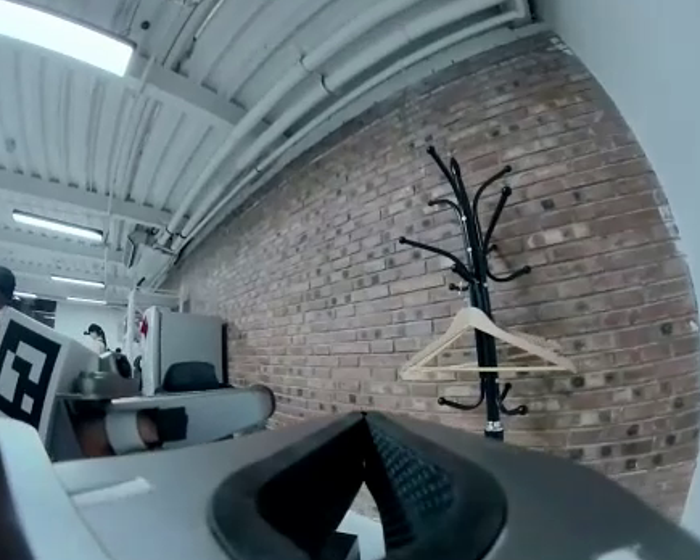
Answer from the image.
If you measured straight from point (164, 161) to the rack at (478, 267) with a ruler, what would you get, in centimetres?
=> 272
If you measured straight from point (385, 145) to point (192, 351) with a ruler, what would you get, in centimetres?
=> 186
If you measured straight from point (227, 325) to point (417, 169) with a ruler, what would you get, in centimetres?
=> 183
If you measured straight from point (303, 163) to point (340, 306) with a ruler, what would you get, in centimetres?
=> 104
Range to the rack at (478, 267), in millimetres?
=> 565
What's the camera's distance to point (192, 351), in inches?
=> 63
